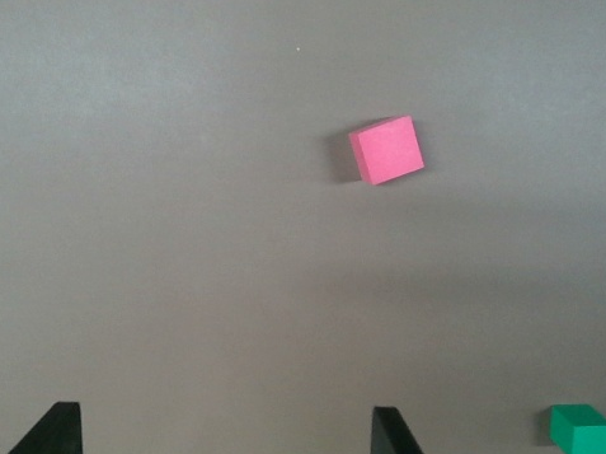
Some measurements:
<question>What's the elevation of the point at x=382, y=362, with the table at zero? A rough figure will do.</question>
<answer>0 in</answer>
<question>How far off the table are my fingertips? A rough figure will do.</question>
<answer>18 in</answer>
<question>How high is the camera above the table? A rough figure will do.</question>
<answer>24 in</answer>
